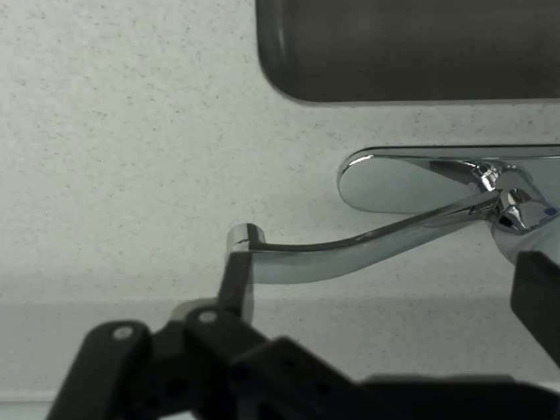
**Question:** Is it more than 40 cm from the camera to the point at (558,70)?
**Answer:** yes

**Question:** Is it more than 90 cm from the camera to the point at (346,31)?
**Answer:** no

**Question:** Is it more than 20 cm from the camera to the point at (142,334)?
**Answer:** no

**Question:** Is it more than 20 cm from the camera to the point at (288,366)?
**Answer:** no

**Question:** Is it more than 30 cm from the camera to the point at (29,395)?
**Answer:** yes

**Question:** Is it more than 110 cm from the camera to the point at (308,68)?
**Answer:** no

